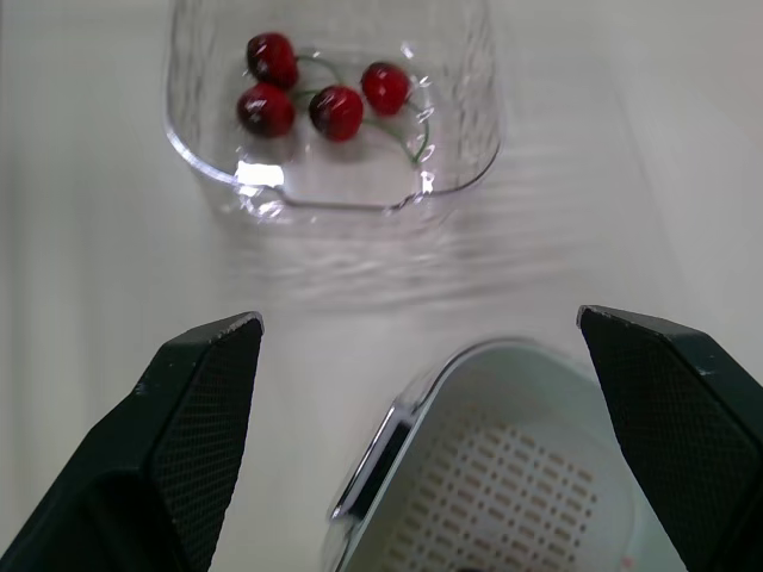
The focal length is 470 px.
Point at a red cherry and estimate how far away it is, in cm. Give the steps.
Position in the image: (271, 60)
Opposite edges: (266, 34), (276, 84)
Span in the image = √((276 − 266)² + (84 − 34)²) = 51 px
Actual span ≈ 2.8 cm
Depth = focal length × actual span / span in the image = 470 × 2.8 / 51 = 25.8 cm
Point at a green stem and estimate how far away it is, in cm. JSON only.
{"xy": [327, 64], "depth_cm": 29.2}
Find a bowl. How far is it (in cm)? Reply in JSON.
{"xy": [409, 160], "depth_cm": 28.6}
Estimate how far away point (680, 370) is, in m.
0.07
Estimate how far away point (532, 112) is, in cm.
31.1
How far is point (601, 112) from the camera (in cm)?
32.4
